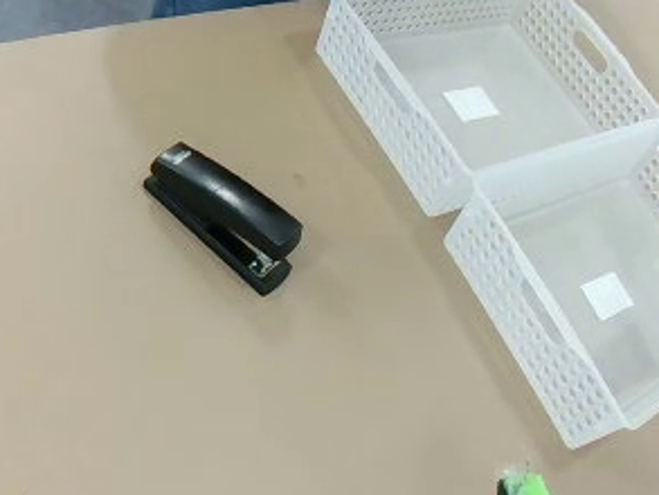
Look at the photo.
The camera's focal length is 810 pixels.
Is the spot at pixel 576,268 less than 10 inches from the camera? No.
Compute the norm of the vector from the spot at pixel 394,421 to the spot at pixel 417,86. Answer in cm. About 32.8 centimeters.
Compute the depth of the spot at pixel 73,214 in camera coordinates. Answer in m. About 0.534 meters.
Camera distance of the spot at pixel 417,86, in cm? About 73.3 centimeters.
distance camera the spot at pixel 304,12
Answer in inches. About 29.2 inches.
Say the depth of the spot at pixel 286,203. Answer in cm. About 60.9 centimeters.
